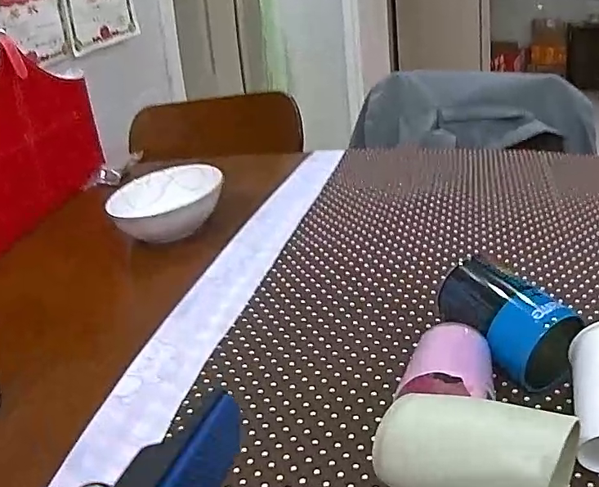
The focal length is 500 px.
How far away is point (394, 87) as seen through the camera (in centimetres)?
101.8

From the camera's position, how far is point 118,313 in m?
0.523

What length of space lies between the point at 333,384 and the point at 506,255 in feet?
0.800

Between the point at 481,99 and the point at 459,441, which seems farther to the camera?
the point at 481,99

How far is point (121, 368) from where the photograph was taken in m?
0.440

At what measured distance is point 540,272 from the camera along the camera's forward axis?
1.507ft

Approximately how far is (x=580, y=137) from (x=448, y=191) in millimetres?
468

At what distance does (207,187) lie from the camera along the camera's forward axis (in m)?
0.702

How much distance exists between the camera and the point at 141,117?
45.41 inches

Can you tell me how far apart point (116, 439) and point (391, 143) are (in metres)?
0.844

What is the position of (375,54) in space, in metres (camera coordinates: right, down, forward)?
(0.421, -1.148, 2.891)

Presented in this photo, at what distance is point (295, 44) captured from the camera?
2356mm

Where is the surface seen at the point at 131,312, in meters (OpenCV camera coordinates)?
(-0.184, 0.071, 0.520)

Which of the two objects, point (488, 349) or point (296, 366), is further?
point (296, 366)

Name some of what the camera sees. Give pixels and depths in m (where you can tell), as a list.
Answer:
- pale green cup (476,466): 0.220 m
- white bowl (165,202)
- small pink cup (449,362): 0.303 m
- red bag (2,160): 0.727 m

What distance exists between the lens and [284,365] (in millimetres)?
412

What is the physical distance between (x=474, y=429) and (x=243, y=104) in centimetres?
93.9

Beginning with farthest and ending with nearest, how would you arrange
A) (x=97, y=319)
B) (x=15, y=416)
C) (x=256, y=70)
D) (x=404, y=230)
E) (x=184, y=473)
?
(x=256, y=70) → (x=404, y=230) → (x=97, y=319) → (x=15, y=416) → (x=184, y=473)
